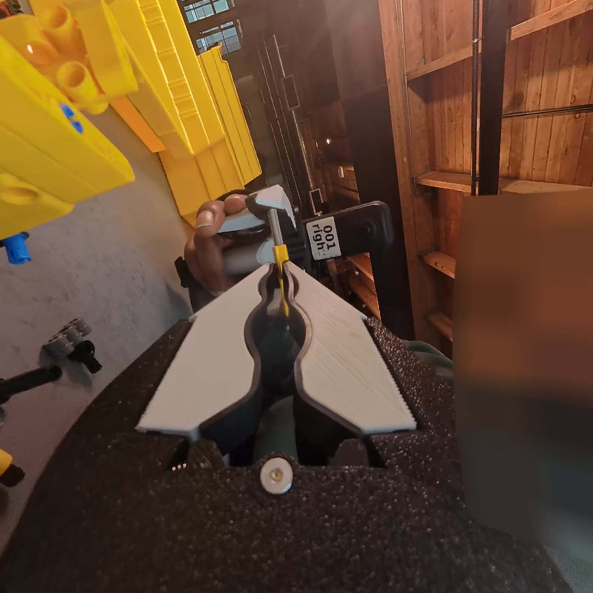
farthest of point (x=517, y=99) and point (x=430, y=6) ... point (x=430, y=6)
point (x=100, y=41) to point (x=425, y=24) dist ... 471 centimeters
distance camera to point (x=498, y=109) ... 251 centimeters
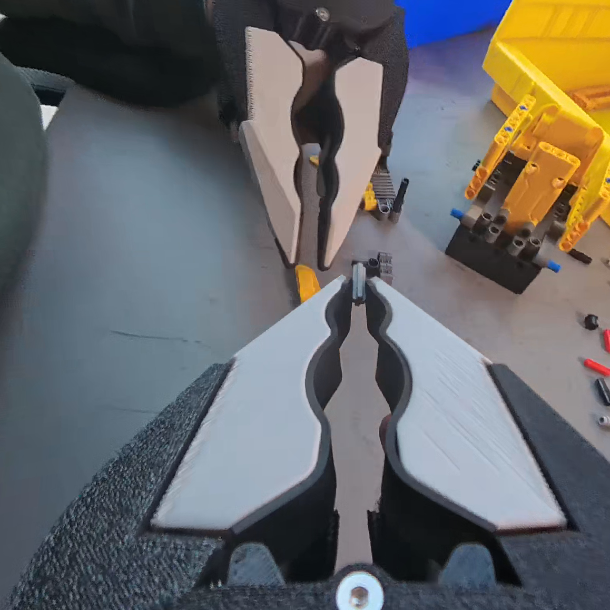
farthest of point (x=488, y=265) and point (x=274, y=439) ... point (x=488, y=265)
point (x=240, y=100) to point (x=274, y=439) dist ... 16 centimeters
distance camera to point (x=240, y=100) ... 19 centimeters
